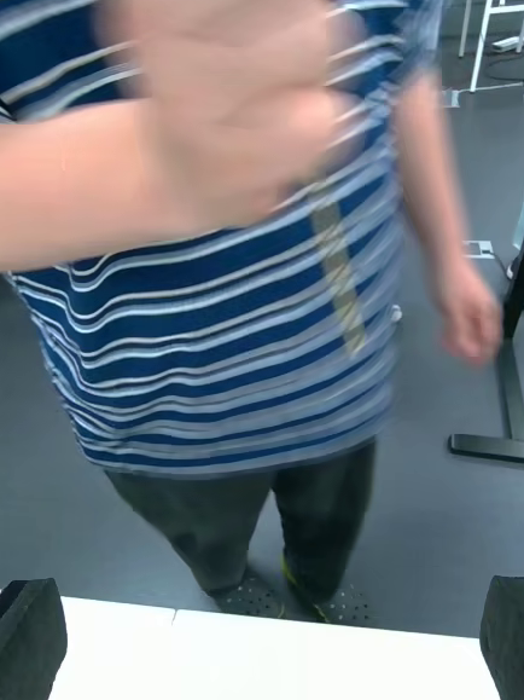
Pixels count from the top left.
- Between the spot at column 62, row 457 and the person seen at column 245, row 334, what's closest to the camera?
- The person seen at column 245, row 334.
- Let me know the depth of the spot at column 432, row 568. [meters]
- 1.150m.
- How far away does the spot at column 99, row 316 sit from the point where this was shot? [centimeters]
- 36.1cm.
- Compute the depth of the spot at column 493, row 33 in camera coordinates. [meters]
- 3.824m.
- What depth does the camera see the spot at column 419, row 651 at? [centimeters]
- 40.3cm.
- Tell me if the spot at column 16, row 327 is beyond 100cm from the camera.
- Yes.
